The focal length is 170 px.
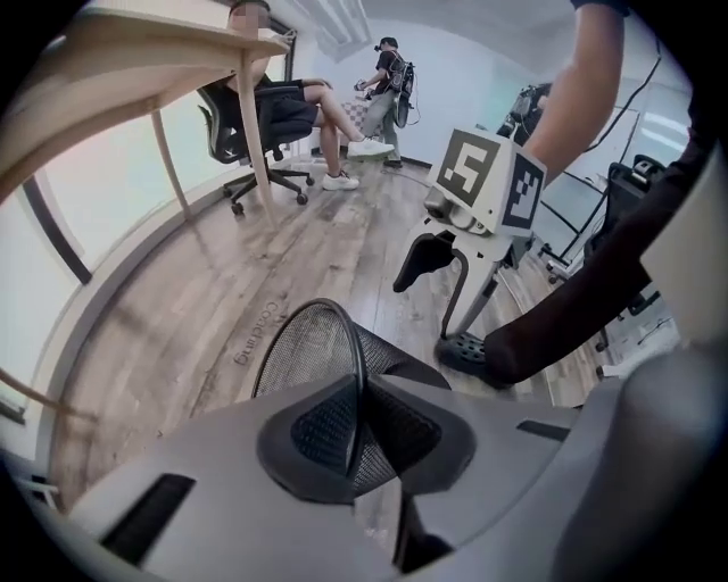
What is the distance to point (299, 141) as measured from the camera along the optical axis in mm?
1492

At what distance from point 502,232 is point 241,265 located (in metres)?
0.730

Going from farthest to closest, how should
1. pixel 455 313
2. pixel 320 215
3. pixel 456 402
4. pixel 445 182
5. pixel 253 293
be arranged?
pixel 320 215, pixel 253 293, pixel 455 313, pixel 445 182, pixel 456 402

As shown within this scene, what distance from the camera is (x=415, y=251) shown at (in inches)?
8.29

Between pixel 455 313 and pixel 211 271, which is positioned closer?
pixel 455 313

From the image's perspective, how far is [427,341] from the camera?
48.1cm

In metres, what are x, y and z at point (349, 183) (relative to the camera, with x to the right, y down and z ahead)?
(-0.075, -0.793, 1.138)

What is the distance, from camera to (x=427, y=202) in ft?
0.492

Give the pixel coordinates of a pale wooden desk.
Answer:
(149,44)

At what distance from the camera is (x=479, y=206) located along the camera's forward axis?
0.336ft

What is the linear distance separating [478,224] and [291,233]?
767 mm

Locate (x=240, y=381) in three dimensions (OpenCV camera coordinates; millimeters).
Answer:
(-292, 222, 340)

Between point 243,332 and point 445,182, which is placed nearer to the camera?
point 445,182

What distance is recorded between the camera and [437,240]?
18.4 cm

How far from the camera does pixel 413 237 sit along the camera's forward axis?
0.208 metres

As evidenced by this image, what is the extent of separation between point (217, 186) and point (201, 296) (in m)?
0.972

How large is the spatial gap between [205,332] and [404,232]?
0.943 m

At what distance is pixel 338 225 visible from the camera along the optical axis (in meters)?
0.822
